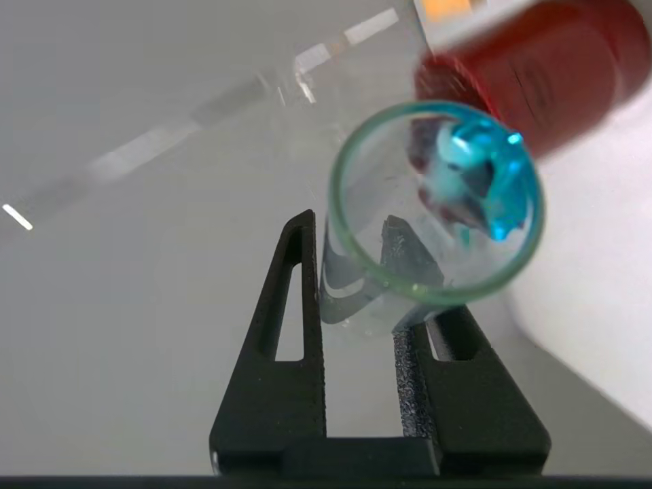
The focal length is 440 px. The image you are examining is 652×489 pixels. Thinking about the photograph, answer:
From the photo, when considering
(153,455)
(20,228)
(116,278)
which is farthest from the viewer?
(153,455)

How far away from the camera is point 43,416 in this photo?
0.432m

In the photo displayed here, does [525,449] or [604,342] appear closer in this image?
[525,449]

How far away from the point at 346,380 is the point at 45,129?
1.324 feet

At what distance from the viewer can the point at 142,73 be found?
35.0cm

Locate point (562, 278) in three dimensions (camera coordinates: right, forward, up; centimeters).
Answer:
(21.3, 40.0, -3.0)

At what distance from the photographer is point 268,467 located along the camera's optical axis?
0.225ft

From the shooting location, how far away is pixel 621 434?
0.456 m

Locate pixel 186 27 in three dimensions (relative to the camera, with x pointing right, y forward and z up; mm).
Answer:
(-113, 347, 175)

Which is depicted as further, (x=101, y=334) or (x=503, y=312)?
(x=503, y=312)

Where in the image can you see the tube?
(352, 261)

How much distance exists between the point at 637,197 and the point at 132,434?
0.504 metres

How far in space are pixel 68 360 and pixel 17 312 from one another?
66mm

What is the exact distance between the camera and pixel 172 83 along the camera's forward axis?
0.359 metres

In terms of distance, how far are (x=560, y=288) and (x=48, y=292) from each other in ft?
1.558

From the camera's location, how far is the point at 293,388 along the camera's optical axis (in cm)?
7.7

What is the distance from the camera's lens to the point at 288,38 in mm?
371

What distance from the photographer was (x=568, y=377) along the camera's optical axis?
52.7 centimetres
